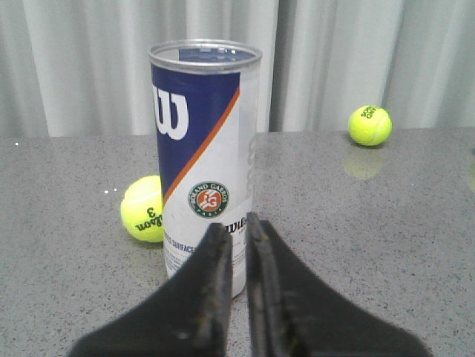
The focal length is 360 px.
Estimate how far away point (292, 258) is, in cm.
9.1
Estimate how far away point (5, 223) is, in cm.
40.5
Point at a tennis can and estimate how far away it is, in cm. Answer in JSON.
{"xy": [204, 160], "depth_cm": 23.8}
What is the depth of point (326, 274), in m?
0.354
